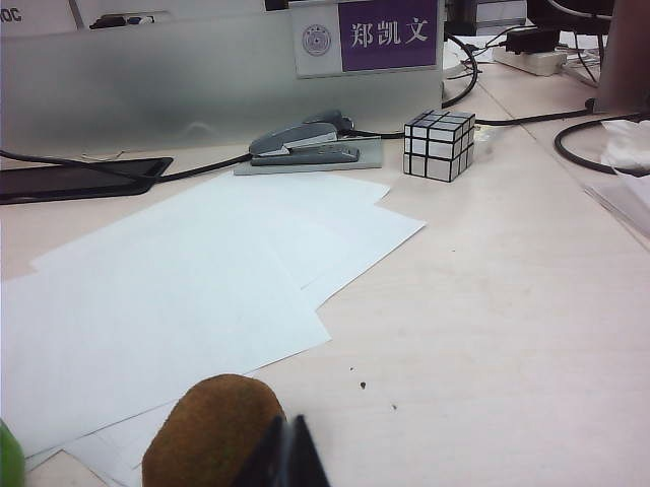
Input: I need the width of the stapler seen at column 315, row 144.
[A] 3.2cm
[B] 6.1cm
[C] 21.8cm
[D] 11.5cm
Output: B
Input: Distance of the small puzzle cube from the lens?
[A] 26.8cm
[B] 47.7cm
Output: B
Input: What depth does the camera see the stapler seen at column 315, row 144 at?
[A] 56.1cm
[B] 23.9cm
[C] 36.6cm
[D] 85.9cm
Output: A
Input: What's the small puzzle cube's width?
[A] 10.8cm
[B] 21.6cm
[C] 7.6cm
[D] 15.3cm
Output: C
